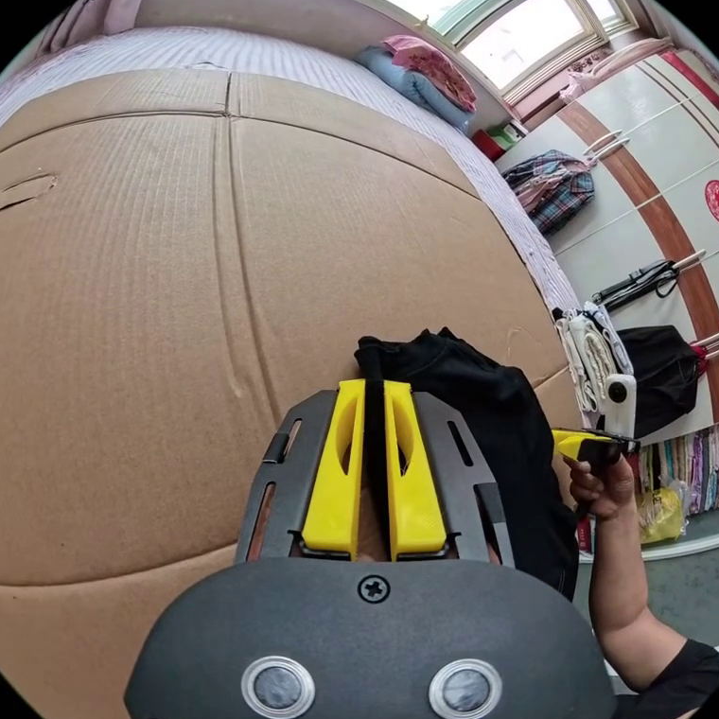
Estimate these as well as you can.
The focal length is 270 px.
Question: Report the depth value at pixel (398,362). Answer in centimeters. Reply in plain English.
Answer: Looking through the camera, pixel (398,362) is about 46.7 cm away.

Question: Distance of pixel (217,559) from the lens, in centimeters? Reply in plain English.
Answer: Pixel (217,559) sits 23.2 cm from the camera.

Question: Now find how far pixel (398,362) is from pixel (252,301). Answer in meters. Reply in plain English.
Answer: Between pixel (252,301) and pixel (398,362), the distance is 0.265 m.

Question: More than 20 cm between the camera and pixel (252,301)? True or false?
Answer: true

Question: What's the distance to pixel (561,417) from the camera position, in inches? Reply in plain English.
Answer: In camera coordinates, pixel (561,417) has a depth of 34.4 in.

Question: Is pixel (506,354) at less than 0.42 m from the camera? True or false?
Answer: false

